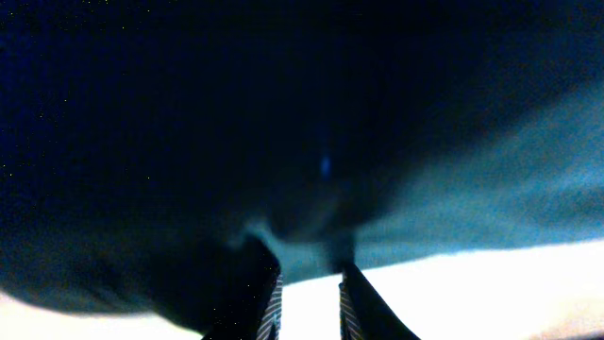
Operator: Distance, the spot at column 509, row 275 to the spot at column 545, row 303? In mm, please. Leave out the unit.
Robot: 58
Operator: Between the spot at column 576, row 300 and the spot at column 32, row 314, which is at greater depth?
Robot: spot at column 576, row 300
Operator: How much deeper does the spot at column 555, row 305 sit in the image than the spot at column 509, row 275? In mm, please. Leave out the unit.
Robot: 36
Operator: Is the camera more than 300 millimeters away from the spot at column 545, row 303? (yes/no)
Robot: no
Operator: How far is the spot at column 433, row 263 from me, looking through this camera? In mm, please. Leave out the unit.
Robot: 115
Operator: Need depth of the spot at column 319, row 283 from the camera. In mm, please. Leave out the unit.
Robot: 111
